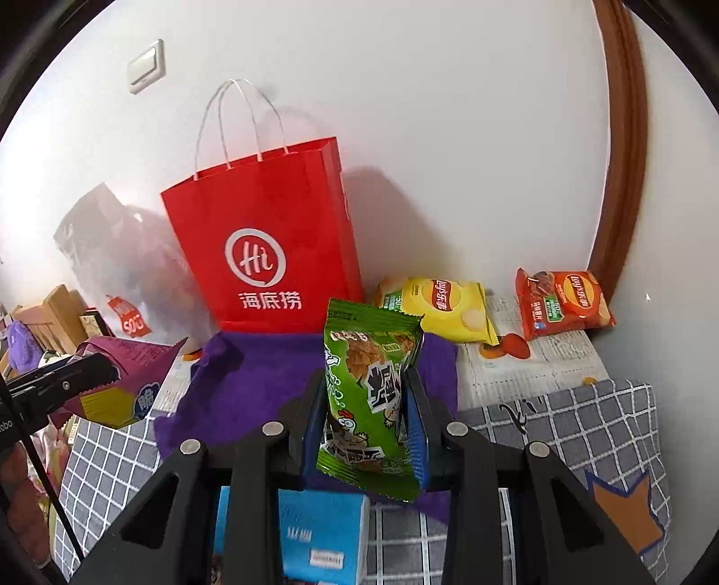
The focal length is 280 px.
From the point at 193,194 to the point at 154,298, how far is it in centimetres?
17.8

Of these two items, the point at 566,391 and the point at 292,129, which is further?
the point at 292,129

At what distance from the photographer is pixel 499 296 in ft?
1.50

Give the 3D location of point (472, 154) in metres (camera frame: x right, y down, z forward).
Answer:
(0.154, -0.219, 0.336)

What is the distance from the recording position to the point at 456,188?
0.37 m

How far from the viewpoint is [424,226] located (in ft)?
1.34

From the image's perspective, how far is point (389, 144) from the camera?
0.34 metres

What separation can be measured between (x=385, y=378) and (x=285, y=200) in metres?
0.23

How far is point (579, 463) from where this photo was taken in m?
0.20

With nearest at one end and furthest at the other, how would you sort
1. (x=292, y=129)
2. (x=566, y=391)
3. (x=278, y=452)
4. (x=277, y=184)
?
1. (x=278, y=452)
2. (x=277, y=184)
3. (x=566, y=391)
4. (x=292, y=129)

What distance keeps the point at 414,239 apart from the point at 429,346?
17.5cm

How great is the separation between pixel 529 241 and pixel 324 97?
1.297ft

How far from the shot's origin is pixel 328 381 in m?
0.10

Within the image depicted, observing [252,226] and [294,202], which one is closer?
[294,202]

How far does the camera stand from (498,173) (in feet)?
1.14

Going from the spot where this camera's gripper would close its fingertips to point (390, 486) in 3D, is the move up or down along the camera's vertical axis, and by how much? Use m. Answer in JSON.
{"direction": "down", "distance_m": 0.037}

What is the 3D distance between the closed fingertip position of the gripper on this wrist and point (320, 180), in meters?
0.20

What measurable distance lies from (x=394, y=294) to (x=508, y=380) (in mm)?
202

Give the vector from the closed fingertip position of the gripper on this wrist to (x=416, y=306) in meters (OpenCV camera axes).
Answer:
(0.071, -0.036, 0.256)

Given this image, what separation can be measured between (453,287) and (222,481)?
397 mm

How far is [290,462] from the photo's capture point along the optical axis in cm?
6.5

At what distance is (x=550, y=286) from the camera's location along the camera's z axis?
379 mm

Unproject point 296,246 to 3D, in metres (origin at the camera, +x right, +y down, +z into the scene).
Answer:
(-0.078, -0.067, 0.301)

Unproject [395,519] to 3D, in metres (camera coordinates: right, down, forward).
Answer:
(0.029, 0.206, 0.210)

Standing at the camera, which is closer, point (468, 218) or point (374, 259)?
point (468, 218)

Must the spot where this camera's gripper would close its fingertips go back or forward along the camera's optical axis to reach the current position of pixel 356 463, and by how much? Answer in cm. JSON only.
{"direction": "back", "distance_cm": 3.0}

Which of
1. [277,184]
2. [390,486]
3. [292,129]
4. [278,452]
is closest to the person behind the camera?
[278,452]
